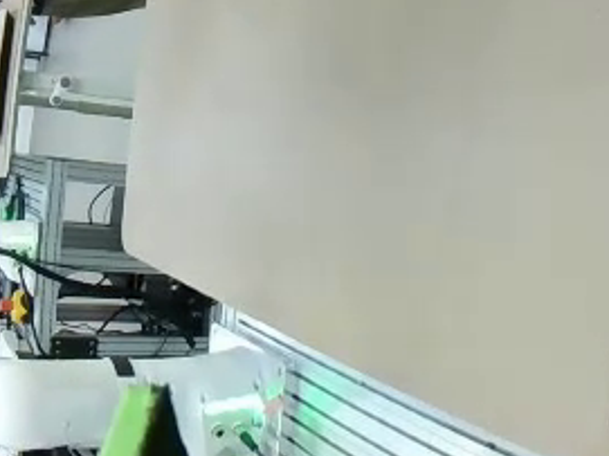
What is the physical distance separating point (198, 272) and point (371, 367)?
0.365 metres

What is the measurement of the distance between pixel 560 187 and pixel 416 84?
0.553 ft

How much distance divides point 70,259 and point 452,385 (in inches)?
82.19

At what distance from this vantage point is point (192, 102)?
1.006 metres

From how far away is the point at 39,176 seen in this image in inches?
97.34

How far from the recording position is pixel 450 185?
0.566m

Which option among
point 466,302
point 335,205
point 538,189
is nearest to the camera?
point 538,189

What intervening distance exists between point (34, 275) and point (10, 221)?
0.788 ft

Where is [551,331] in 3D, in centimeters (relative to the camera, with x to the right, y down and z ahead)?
(14.9, 6.5, 47.5)

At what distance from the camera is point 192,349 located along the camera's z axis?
8.653 ft

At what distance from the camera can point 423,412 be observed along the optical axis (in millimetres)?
803

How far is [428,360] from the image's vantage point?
1.903 ft

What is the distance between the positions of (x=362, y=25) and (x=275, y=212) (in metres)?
0.213

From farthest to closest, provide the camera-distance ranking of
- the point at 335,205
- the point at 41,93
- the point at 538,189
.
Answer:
the point at 41,93 → the point at 335,205 → the point at 538,189

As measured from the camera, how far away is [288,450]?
3.402 feet

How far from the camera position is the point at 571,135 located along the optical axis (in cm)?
46.6

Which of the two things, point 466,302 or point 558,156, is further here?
point 466,302

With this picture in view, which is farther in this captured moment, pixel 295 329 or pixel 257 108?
pixel 257 108

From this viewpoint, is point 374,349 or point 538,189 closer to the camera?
point 538,189

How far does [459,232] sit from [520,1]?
16.4 centimetres

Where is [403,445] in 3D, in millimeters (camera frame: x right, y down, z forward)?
(101, 231, 831)

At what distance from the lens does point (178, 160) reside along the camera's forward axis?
1.034 m

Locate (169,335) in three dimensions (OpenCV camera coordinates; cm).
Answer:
(-45.5, 36.7, 269.7)
